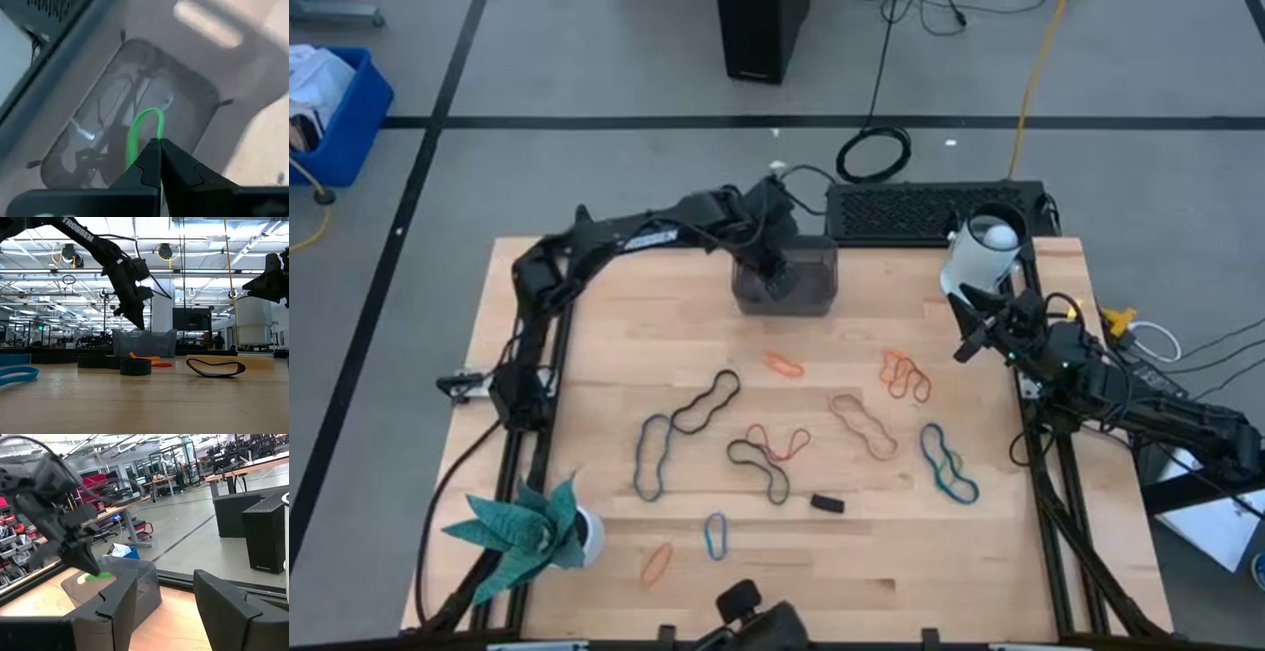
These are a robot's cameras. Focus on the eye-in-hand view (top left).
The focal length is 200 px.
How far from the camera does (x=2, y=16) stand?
7.54 inches

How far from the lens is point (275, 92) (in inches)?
5.56

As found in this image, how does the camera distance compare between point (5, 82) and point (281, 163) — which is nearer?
point (5, 82)

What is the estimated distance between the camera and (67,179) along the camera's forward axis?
0.579 ft

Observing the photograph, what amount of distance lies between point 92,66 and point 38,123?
75 mm

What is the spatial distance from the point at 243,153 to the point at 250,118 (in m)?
0.069

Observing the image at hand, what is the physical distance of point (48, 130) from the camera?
18.1cm

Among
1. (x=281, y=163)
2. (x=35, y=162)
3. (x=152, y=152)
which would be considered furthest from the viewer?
(x=281, y=163)

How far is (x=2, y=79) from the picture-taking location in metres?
0.183

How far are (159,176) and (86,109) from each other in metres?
0.140

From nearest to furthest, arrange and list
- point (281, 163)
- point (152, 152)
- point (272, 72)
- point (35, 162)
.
point (152, 152) < point (272, 72) < point (35, 162) < point (281, 163)

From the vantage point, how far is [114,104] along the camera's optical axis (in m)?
0.193

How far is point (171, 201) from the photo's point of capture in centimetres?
8.1

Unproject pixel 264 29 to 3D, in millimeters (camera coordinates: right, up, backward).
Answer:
(138, 90, -227)

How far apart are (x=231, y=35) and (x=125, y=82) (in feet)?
0.430

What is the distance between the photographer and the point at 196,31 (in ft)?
0.707

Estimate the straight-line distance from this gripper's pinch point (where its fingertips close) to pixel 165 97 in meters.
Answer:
0.097

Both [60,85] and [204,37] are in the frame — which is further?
[204,37]

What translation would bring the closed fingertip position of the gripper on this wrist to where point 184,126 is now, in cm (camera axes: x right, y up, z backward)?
(3.3, 0.2, -9.0)

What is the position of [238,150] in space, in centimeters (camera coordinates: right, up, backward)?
(9.7, -4.4, -20.3)

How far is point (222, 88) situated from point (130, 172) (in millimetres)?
174

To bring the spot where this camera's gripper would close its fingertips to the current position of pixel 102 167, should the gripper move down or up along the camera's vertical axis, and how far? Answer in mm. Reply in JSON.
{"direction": "down", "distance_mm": 35}

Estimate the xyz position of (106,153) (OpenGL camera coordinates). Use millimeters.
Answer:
(-36, -44, -185)

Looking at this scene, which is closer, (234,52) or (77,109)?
(234,52)

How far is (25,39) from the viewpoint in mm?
191

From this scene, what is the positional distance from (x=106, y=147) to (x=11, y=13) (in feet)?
0.542

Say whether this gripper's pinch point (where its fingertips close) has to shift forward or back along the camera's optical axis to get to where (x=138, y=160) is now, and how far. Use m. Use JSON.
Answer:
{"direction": "back", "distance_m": 0.032}
